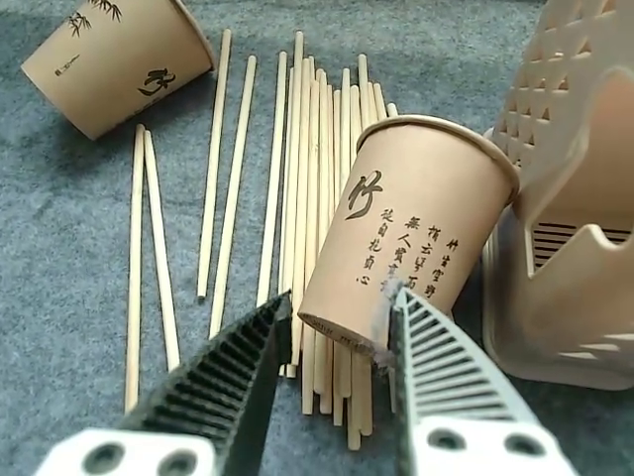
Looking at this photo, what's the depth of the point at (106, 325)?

around 0.226 meters

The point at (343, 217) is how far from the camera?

around 0.177 meters

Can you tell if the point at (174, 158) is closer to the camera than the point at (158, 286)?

no

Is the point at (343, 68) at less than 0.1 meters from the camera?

no

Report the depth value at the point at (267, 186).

around 0.255 meters

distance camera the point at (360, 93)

around 0.276 meters

